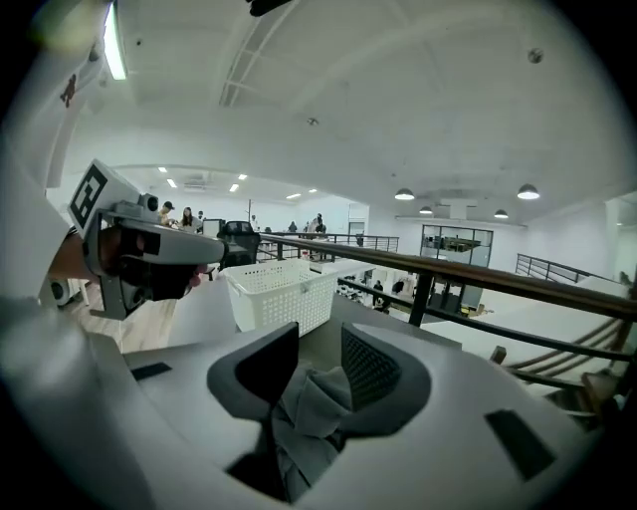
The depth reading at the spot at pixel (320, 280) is 0.47 m.
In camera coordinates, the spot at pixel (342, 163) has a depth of 3.69 m.
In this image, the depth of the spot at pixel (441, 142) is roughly 2.30 m.
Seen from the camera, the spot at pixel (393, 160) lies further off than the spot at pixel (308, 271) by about 2.87 m.
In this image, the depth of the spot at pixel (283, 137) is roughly 2.61 m.
